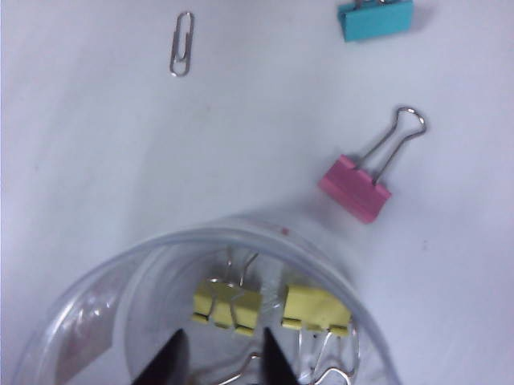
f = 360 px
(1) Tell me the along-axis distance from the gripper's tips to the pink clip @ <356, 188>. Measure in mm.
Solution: About 61 mm.
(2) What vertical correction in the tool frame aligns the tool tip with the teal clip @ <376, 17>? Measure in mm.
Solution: Up: 65 mm.
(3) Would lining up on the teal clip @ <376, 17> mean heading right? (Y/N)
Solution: Y.
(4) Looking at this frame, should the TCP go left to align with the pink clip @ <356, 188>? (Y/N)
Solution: N.
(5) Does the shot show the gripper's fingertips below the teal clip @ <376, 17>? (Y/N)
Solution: Y.
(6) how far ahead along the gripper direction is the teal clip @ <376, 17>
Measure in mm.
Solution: About 93 mm.
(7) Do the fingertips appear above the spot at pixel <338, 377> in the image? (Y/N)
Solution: Y.
